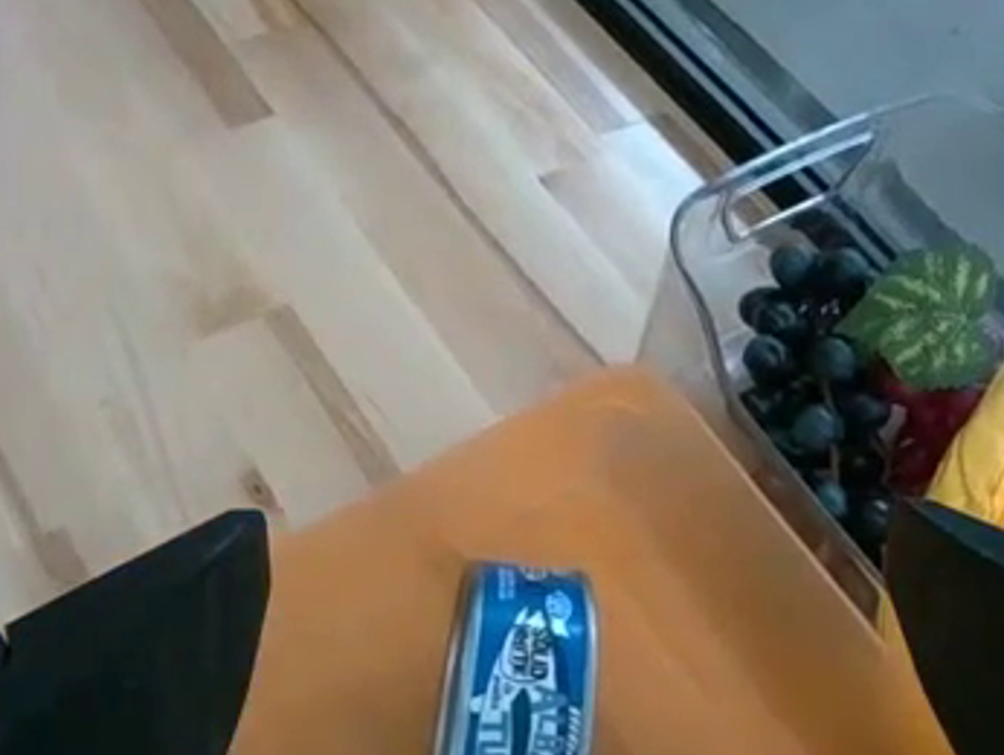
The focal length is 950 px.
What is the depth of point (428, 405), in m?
0.362
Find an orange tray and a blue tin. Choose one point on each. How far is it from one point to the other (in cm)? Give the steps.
Orange tray: at (764, 724), depth ≈ 31.8 cm
Blue tin: at (512, 736), depth ≈ 22.2 cm
Difference across the image ≈ 9.1 cm
Depth difference = 31.8 - 22.2 = 9.6 cm
Distance = sqrt(difference across the image^2 + depth difference^2) = sqrt(9.1^2 + 9.6^2) = 13.2 cm
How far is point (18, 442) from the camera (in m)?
0.325
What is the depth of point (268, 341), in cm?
36.4
